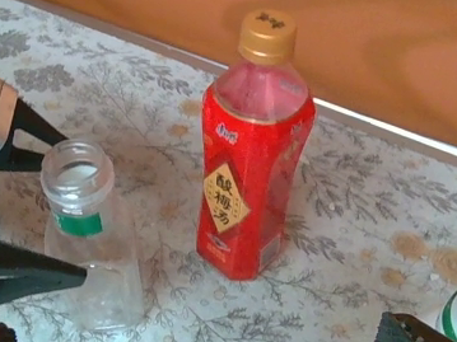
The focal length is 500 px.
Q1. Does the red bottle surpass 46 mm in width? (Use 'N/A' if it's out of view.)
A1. Yep.

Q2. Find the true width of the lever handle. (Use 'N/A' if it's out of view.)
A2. N/A

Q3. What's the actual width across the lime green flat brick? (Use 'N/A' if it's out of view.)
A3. N/A

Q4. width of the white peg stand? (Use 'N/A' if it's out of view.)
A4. N/A

